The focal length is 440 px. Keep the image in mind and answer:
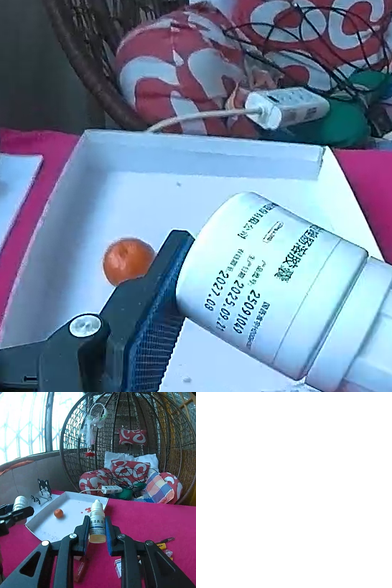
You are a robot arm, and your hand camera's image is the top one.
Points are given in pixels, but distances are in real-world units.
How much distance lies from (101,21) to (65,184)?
353 mm

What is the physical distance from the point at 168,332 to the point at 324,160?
36.7 centimetres

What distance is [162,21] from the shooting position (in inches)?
22.75

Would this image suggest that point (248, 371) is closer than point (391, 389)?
No

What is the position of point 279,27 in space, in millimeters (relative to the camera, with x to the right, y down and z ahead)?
(153, -326, 804)

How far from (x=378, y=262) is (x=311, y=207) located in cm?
33.5

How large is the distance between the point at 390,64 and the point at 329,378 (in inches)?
33.69

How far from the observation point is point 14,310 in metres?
0.262

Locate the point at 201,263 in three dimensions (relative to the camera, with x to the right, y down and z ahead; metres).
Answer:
(0.001, 0.015, 0.095)

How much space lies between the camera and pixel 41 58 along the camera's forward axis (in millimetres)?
875

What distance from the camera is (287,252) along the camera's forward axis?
0.298ft

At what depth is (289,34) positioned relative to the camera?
2.649ft

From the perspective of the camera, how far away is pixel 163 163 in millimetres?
447

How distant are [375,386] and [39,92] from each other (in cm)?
92.4

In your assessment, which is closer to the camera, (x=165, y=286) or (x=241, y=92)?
(x=165, y=286)

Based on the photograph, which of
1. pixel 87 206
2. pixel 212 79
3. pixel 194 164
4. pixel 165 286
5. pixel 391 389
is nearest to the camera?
pixel 391 389

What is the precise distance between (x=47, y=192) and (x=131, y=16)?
433 mm

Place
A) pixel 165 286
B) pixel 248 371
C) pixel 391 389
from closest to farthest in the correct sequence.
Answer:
pixel 391 389
pixel 165 286
pixel 248 371

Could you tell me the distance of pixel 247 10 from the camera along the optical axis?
0.803 metres

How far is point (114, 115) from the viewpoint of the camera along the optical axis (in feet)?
1.673

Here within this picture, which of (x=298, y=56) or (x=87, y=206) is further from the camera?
(x=298, y=56)

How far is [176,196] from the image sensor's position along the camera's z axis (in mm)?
424

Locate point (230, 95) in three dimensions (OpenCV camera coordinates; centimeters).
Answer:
(4.1, -12.6, 54.7)
